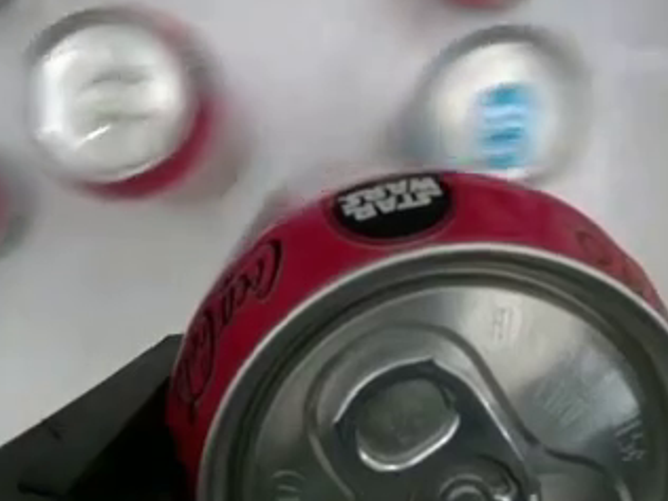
closest to lens, the spot at (5, 106) or the spot at (165, 377) = spot at (165, 377)
the spot at (138, 89) z-depth (inches) = 8.8
measured depth of the spot at (269, 132) (inches) = 13.7
